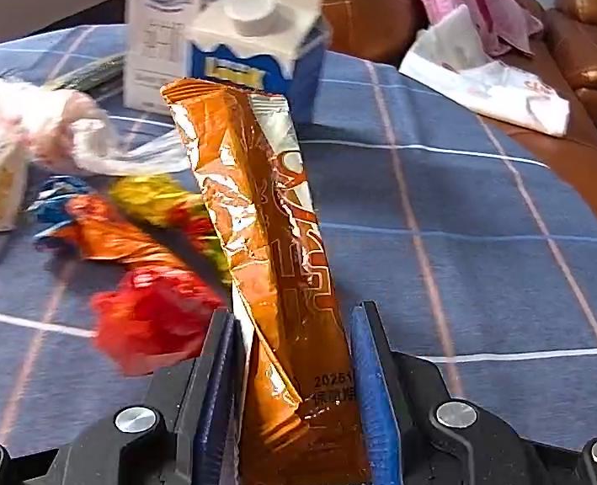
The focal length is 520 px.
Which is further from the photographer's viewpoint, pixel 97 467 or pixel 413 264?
pixel 413 264

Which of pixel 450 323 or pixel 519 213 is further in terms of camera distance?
pixel 519 213

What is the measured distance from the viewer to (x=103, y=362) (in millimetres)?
200

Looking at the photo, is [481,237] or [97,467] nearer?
[97,467]

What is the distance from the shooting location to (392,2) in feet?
3.76

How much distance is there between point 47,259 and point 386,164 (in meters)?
0.23

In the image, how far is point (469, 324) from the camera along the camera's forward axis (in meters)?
0.24

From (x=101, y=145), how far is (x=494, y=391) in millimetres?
223

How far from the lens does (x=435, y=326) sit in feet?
0.80

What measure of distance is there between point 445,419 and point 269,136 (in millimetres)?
110

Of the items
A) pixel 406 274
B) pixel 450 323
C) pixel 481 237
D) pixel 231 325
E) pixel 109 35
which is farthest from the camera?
pixel 109 35

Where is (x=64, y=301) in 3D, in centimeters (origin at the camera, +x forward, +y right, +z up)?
(21.9, -10.6, -2.9)

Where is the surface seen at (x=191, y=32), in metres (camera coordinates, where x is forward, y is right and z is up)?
(0.304, -0.068, 0.132)

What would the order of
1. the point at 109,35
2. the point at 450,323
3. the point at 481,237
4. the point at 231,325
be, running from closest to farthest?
the point at 231,325, the point at 450,323, the point at 481,237, the point at 109,35

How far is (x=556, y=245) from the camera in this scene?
0.980 feet

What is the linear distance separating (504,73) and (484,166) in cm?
98.8

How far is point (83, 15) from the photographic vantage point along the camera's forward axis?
6.495 ft

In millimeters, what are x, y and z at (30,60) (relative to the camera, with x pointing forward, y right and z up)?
(382, -229, 151)

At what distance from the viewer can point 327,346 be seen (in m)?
0.11

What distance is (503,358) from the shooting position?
0.751ft

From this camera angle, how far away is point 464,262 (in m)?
0.28

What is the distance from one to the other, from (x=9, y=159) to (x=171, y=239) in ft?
0.36

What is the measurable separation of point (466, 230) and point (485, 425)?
24.2cm
